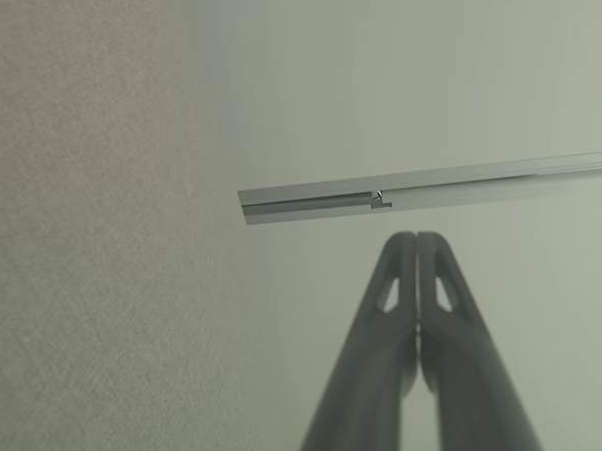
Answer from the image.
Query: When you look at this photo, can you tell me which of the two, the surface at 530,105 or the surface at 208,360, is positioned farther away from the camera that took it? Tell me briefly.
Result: My answer is the surface at 530,105.
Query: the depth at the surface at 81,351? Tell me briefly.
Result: Looks like 244 mm.
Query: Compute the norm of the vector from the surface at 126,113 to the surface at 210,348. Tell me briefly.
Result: approx 165 mm
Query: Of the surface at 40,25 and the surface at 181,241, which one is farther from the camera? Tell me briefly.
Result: Looks like the surface at 181,241.
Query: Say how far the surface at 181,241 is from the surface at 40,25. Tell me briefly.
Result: Around 149 mm.
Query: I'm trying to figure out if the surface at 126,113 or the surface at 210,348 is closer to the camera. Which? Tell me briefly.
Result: The surface at 126,113 is nearer.
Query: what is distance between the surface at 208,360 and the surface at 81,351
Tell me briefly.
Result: That's roughly 127 mm.
